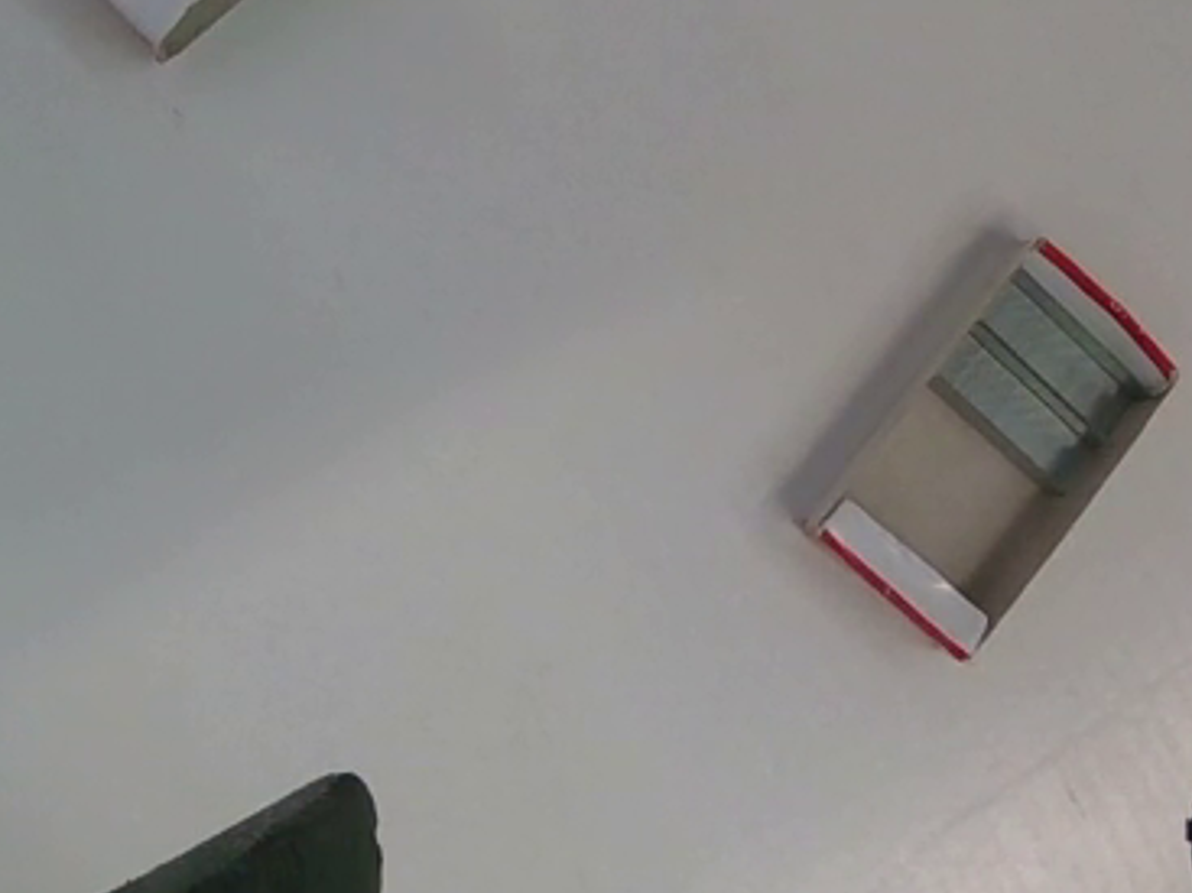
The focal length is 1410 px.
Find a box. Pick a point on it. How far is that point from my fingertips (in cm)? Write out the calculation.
Where the fingertips would meet: at (783, 812), depth ≈ 14.9 cm
Box: at (969, 482), depth ≈ 25.8 cm
Ahead = object depth − fingertip depth = 25.8 − 14.9 = 10.9 cm
Right of the fingertips ≈ 3.2 cm
Down from the fingertips ≈ -4.8 cm
Distance = √(ahead² + right² + down²) = √(10.9² + 3.2² + (-4.8)²) = 12.3 cm
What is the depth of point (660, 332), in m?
0.241
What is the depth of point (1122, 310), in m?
0.257
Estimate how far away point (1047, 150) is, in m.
0.257
